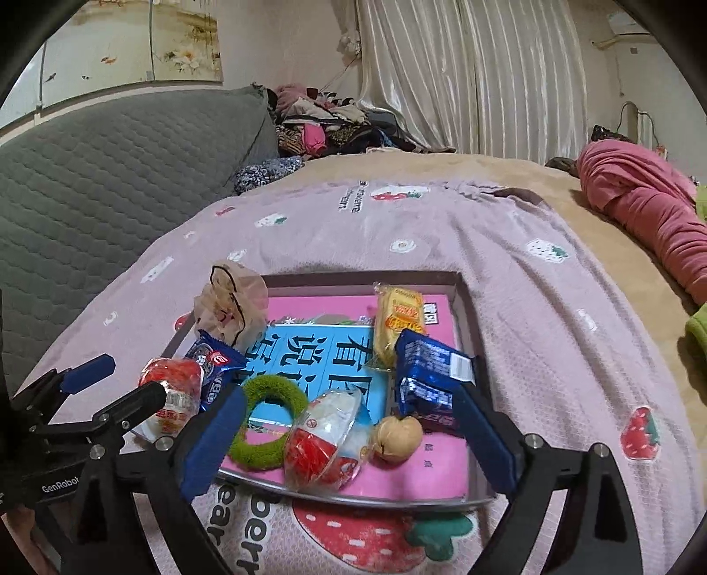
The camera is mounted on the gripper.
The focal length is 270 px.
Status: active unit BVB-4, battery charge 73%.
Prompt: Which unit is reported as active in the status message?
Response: The active unit is BVB-4.

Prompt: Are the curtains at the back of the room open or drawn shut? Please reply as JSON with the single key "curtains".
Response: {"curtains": "drawn shut"}

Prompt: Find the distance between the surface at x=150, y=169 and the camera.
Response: roughly 61.0 cm

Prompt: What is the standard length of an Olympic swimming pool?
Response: 50 metres.

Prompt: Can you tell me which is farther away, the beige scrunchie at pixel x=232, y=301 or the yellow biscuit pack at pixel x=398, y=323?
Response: the beige scrunchie

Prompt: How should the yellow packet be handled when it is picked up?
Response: It should be gripped gently by its sides so that the contents are not crushed.

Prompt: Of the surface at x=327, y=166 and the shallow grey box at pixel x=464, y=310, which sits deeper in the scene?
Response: the surface at x=327, y=166

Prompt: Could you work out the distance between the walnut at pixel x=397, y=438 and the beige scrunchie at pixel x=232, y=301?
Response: roughly 20.3 cm

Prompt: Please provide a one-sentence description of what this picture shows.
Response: Two black robotic grippers are positioned around a shallow box of wrapped snacks and small items on a bed in a bedroom.

